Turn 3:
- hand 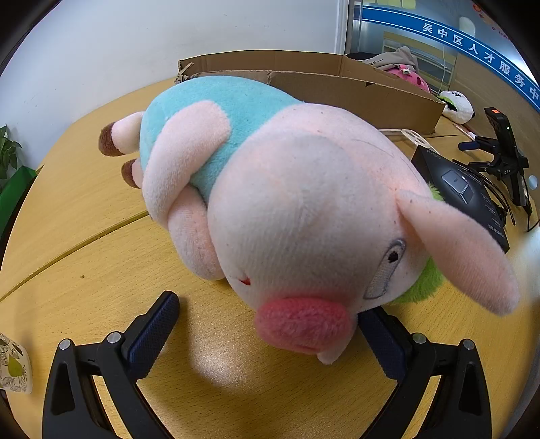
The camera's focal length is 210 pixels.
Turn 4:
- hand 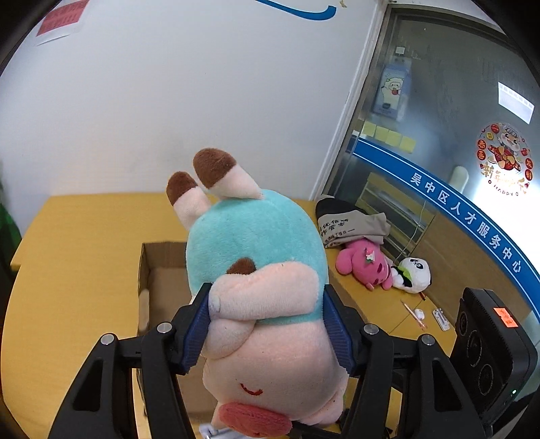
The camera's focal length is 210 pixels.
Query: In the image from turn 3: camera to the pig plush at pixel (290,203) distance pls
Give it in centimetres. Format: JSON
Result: {"answer_cm": 5.3}
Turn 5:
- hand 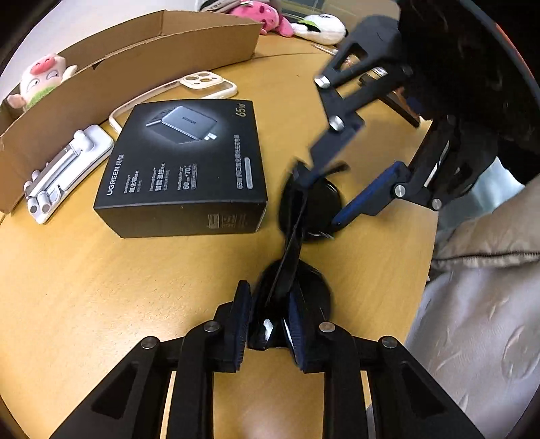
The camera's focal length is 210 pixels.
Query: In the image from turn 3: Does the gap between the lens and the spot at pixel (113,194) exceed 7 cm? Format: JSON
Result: {"answer": true}
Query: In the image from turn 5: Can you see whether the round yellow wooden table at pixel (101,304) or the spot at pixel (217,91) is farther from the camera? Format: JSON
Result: {"answer": "spot at pixel (217,91)"}
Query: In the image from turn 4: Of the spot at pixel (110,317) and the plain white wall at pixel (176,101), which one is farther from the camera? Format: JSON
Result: {"answer": "plain white wall at pixel (176,101)"}
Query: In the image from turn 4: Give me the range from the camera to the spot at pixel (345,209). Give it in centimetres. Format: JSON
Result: {"answer_cm": 88.3}
